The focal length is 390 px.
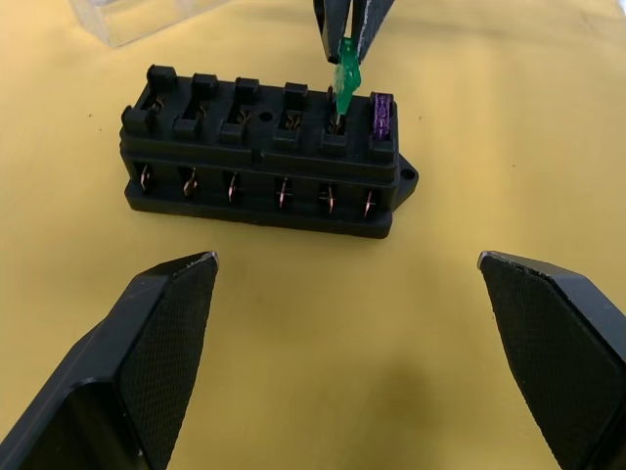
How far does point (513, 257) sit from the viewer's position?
0.092m

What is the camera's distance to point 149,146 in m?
0.122

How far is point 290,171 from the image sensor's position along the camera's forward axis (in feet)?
0.406

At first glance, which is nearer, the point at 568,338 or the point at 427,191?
the point at 568,338

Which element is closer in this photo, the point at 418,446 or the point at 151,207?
the point at 418,446

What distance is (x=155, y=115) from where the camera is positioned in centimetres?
12.3

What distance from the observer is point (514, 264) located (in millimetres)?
85

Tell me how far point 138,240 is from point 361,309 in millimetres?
79

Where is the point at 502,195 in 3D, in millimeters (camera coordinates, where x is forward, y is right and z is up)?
(148, 73, 15)

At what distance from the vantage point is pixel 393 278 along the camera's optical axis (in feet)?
0.417

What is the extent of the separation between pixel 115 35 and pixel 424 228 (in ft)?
0.609

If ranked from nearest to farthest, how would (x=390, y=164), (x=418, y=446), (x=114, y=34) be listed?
(x=418, y=446)
(x=390, y=164)
(x=114, y=34)

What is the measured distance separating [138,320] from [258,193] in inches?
2.88

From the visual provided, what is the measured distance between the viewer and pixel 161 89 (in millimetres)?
133

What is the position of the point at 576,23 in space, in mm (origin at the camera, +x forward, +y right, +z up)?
(229, 160, 127)

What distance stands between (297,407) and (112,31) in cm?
20.9

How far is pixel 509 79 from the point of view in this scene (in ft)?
0.630

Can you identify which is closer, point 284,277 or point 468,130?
point 284,277

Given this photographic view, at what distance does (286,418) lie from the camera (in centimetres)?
10.0

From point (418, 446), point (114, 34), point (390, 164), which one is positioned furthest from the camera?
point (114, 34)

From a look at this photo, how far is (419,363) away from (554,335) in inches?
1.82

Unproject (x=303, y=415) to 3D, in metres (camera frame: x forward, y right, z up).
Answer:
(0.102, -0.002, -0.048)
